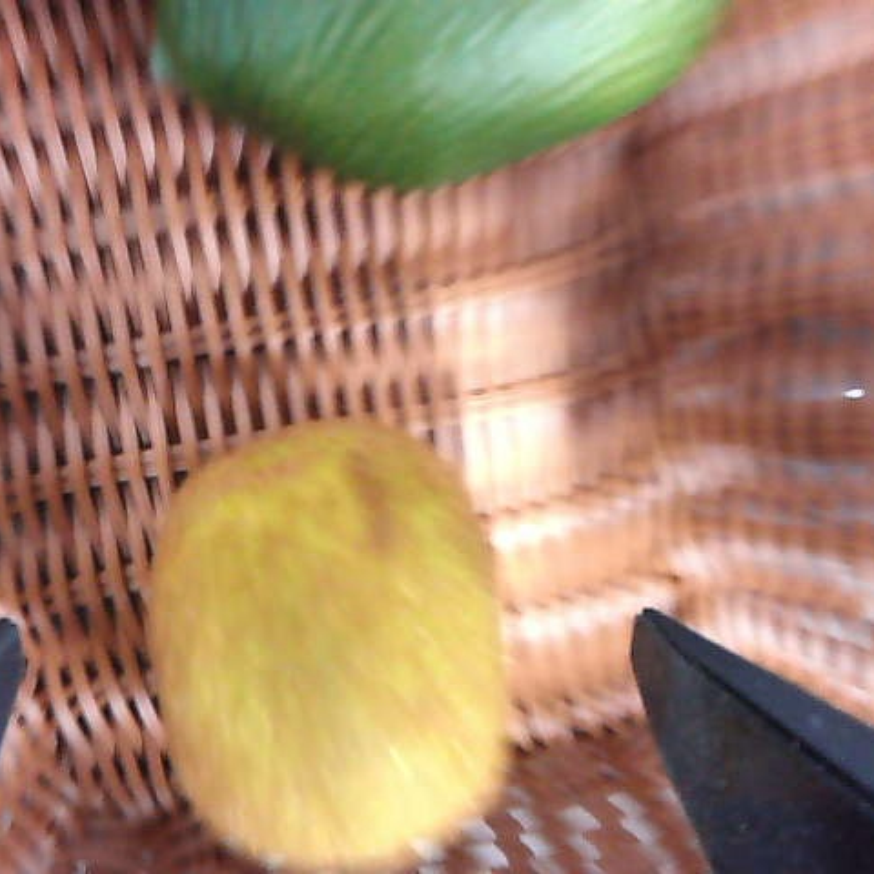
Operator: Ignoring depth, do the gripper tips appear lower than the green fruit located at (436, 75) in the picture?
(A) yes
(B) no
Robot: (A)
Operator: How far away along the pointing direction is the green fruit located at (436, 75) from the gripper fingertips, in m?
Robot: 0.011 meters
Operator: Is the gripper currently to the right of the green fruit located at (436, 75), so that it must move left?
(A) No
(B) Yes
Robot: (A)
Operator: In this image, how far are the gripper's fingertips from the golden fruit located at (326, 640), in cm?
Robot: 1.3 centimeters
